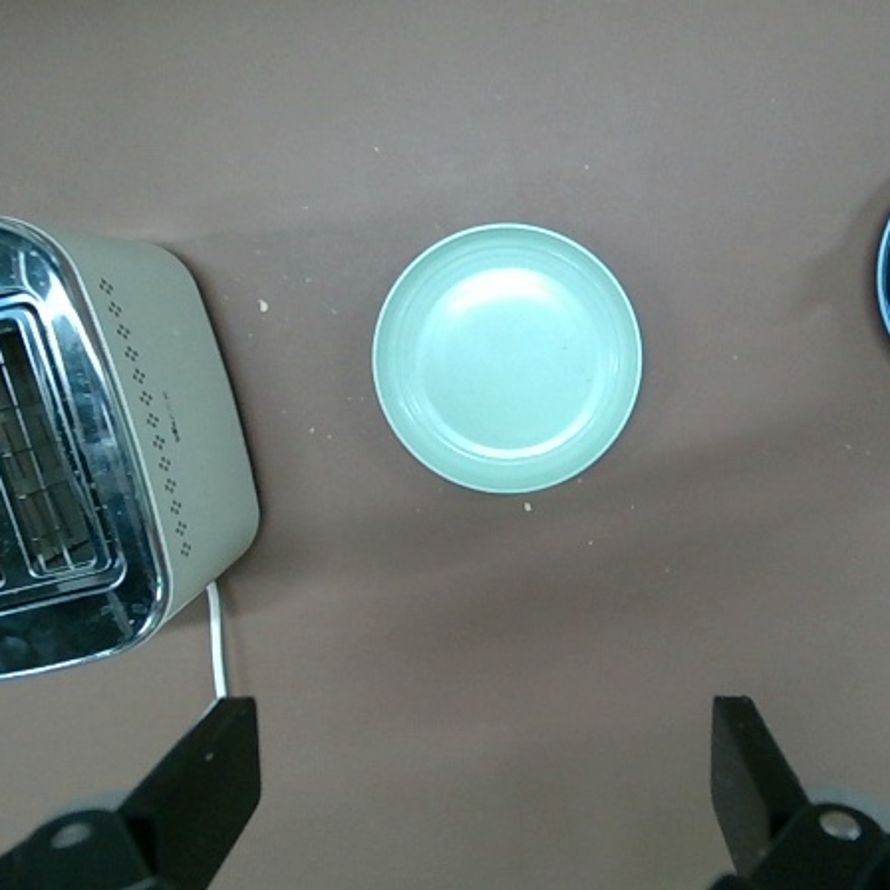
Aligning the claw with the toaster at (x=68, y=348) in the end effector's frame takes 24 centimeters to the left and 8 centimeters up.
The distance separating the mint green plate at (x=505, y=352) from the fingertips is 43 centimeters.
The camera is separated from the toaster at (x=68, y=348) by 40 centimeters.
